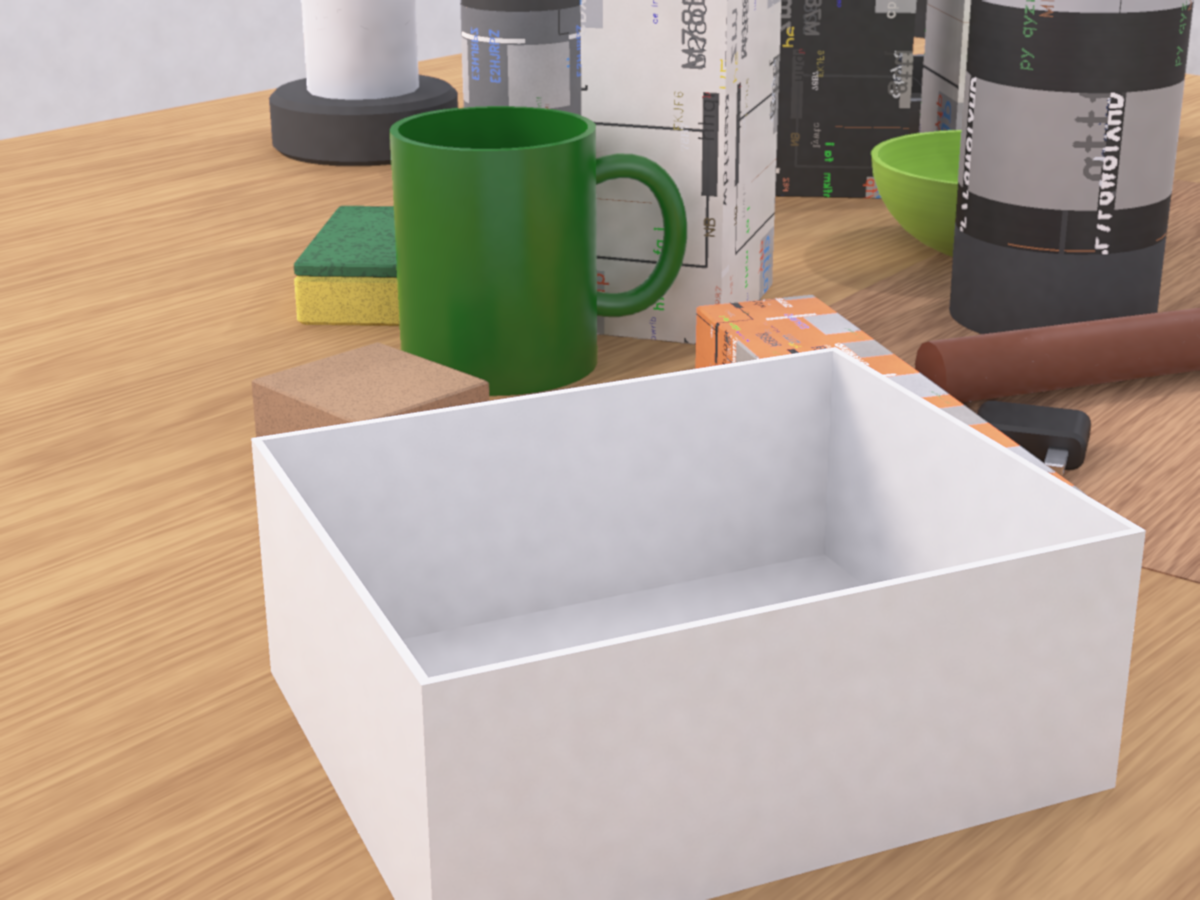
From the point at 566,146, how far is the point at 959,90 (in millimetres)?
360

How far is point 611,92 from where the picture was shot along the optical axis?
73.5 centimetres

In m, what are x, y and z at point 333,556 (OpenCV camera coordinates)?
(-0.061, 0.024, 0.417)

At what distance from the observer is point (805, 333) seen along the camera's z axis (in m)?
0.655

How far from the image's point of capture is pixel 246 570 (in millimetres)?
569

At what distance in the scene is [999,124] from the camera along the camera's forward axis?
0.738m

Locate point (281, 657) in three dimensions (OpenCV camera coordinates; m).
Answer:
(-0.086, 0.056, 0.493)

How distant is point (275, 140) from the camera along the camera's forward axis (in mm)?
1081

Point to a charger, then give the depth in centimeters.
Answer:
(1043, 431), 63.4 centimeters

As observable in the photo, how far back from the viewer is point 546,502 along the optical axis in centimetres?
52.4

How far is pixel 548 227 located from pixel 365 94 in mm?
409

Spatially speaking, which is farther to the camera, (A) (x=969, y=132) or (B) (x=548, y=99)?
(B) (x=548, y=99)

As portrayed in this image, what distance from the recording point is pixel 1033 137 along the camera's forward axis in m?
0.729

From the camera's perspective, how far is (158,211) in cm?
96.9

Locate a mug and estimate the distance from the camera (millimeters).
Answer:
[513, 242], 687 millimeters

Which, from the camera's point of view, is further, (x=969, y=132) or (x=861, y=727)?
(x=969, y=132)

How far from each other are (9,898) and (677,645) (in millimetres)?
165

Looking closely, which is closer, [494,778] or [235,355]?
[494,778]

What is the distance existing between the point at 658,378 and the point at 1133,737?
16.2 centimetres
